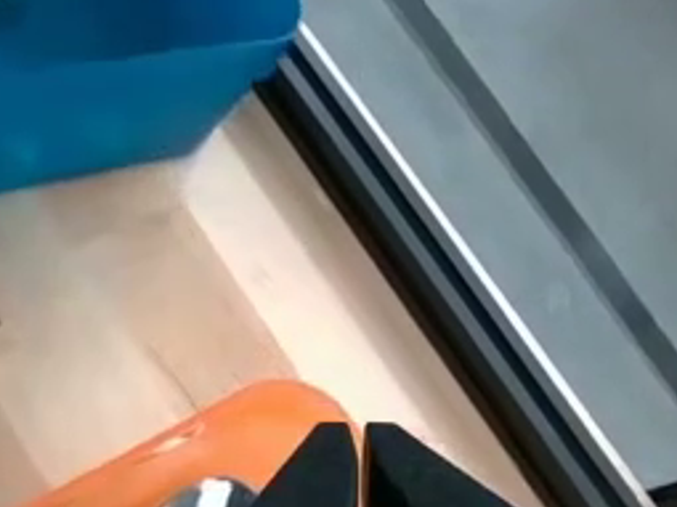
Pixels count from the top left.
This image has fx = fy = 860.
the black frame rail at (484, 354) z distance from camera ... 298 millimeters
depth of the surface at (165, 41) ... 319 millimeters
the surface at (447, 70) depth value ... 1706 millimeters
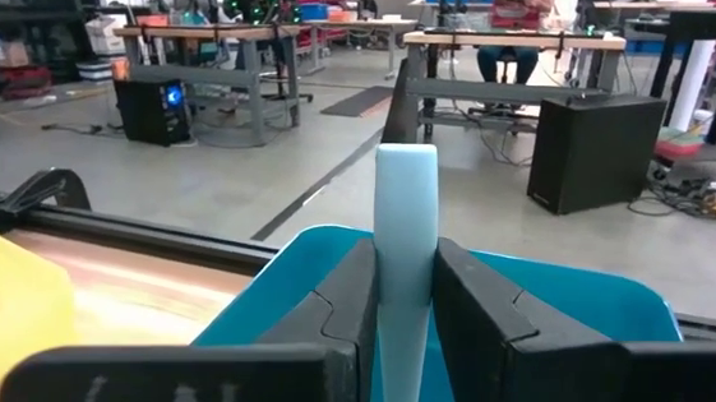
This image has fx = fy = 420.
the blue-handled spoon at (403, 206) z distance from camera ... 98 millimeters
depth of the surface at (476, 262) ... 90 millimeters
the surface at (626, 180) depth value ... 2153 millimeters
